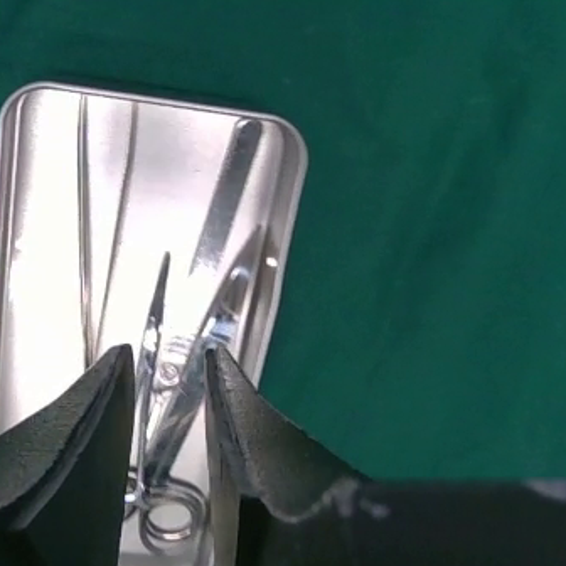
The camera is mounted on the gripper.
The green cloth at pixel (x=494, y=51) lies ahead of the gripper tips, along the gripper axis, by 11.3 cm.
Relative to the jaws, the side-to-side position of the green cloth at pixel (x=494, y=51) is 10.1 cm right.
